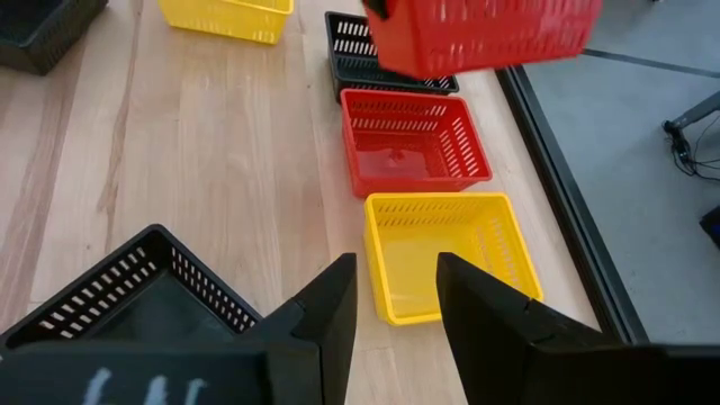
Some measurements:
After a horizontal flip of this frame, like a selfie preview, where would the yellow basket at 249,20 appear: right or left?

Right

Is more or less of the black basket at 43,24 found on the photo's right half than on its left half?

Less

